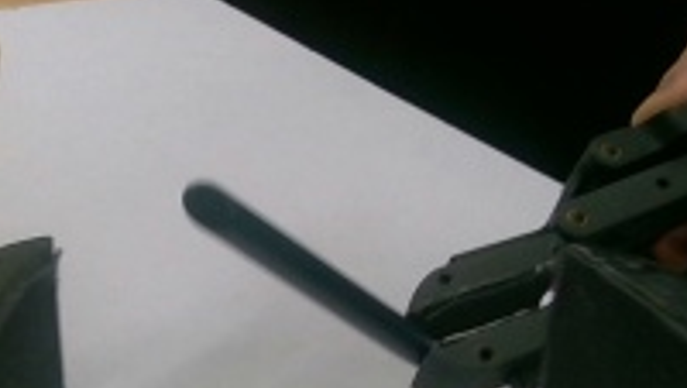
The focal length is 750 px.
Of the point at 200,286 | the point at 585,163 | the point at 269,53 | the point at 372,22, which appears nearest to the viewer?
the point at 585,163

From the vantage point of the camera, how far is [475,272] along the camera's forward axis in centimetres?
17.1

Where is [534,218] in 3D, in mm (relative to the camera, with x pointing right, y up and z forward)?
(118, -17, 495)

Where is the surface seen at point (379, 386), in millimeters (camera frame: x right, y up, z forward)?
(14, -79, 303)

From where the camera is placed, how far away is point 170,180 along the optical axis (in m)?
0.371

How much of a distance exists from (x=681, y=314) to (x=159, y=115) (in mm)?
372

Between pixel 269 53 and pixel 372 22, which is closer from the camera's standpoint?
pixel 269 53

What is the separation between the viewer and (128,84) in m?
0.443

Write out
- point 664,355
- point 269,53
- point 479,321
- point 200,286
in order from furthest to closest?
1. point 269,53
2. point 200,286
3. point 479,321
4. point 664,355

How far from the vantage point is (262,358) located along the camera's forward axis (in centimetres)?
28.8

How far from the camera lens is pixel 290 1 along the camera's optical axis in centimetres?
128.6

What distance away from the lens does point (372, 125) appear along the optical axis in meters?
0.525

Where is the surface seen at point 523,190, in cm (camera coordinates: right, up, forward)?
(11.8, 0.1, 52.8)

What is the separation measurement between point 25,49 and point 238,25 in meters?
0.198

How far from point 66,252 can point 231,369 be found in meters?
0.086

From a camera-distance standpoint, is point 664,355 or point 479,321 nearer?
point 664,355

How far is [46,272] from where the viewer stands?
94mm

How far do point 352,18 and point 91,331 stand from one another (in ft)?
3.427

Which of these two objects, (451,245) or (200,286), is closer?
(200,286)

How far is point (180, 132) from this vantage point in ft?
1.370

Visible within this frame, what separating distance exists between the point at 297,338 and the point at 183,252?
6.5 cm

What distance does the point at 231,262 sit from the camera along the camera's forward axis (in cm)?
33.4

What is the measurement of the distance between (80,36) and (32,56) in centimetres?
5.3
